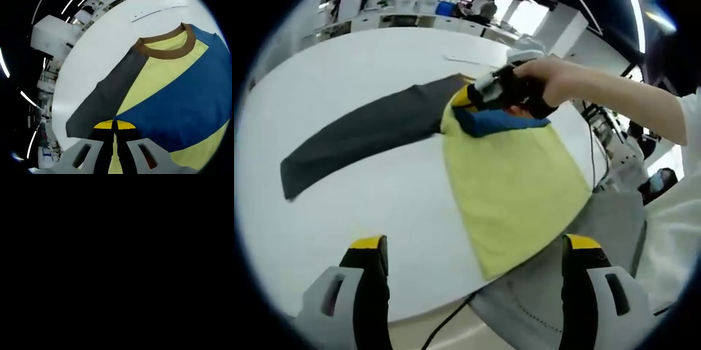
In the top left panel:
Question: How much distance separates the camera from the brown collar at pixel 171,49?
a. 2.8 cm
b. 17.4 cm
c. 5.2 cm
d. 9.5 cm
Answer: d

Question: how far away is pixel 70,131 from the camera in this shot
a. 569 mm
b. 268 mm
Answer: b

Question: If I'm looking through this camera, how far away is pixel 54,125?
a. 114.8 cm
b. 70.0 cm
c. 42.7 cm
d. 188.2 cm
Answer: b

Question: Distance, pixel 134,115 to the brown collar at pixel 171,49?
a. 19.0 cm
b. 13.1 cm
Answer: b

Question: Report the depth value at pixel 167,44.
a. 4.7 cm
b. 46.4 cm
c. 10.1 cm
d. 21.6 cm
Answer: c

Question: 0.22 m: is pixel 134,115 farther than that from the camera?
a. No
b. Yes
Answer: a

